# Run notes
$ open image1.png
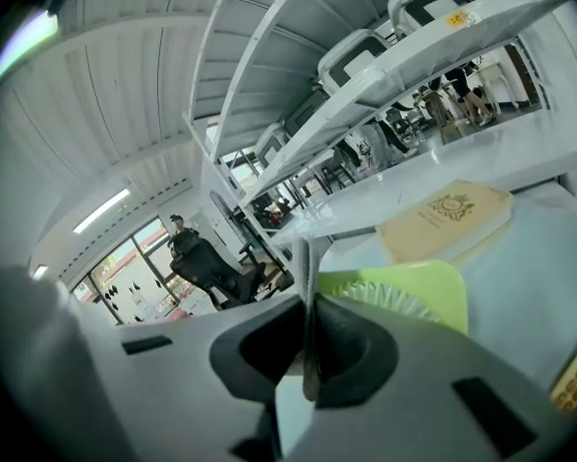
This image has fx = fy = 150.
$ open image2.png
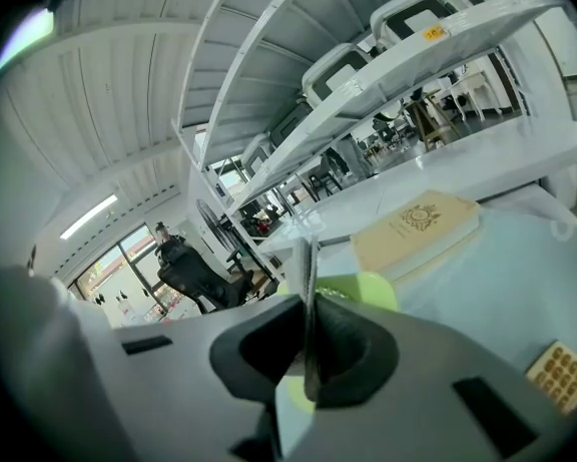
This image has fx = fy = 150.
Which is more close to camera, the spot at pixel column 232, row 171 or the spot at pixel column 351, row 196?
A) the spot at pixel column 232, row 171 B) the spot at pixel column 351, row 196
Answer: B) the spot at pixel column 351, row 196
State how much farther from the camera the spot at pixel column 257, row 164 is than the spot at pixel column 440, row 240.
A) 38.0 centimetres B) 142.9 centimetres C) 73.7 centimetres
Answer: C) 73.7 centimetres
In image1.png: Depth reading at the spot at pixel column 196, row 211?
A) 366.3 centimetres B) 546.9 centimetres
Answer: A) 366.3 centimetres
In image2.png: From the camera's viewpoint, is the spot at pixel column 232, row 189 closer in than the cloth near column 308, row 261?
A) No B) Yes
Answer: A) No
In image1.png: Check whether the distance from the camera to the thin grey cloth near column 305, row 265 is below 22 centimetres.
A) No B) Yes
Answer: B) Yes
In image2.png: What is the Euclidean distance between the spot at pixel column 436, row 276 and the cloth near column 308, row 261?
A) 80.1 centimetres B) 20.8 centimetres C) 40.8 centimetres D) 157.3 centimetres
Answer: B) 20.8 centimetres
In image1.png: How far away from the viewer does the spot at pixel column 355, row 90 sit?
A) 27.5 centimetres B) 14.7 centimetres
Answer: A) 27.5 centimetres
